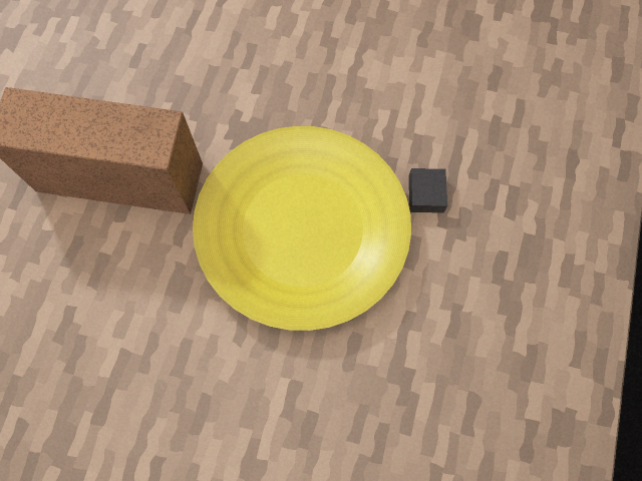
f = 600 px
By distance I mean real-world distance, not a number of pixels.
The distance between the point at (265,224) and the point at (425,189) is 14.3 centimetres.
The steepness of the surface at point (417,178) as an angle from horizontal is 0°.
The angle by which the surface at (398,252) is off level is 23°.
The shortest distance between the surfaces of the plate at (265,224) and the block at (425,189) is 0.6 centimetres.
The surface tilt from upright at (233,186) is 67°.
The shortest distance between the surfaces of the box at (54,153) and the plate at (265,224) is 0.8 centimetres.
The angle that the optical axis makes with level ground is 71°.
